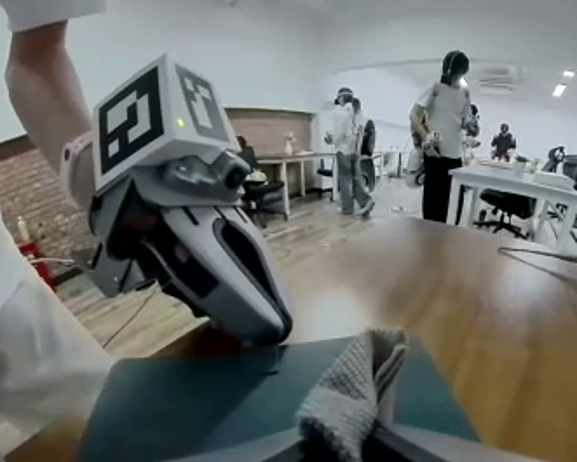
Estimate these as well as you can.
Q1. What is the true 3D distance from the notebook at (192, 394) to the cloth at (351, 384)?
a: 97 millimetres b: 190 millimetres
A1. a: 97 millimetres

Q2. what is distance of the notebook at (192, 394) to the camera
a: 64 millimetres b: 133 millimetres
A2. b: 133 millimetres

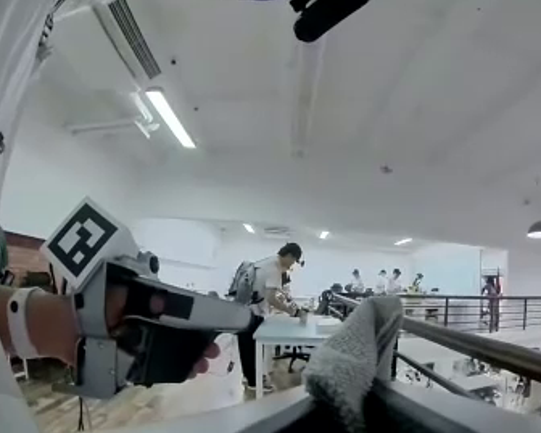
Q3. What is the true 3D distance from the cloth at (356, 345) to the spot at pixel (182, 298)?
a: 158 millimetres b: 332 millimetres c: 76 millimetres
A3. a: 158 millimetres

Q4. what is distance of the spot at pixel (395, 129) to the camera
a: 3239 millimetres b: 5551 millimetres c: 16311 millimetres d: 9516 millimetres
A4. a: 3239 millimetres

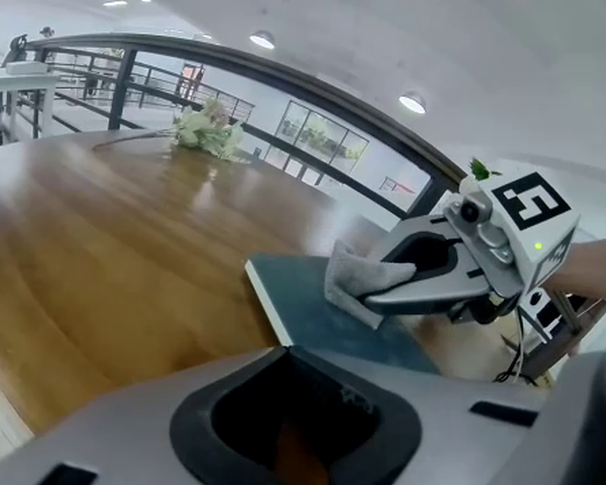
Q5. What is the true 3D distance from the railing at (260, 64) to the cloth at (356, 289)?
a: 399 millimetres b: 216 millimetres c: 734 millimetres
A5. c: 734 millimetres

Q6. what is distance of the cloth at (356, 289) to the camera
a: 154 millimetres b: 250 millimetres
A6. a: 154 millimetres

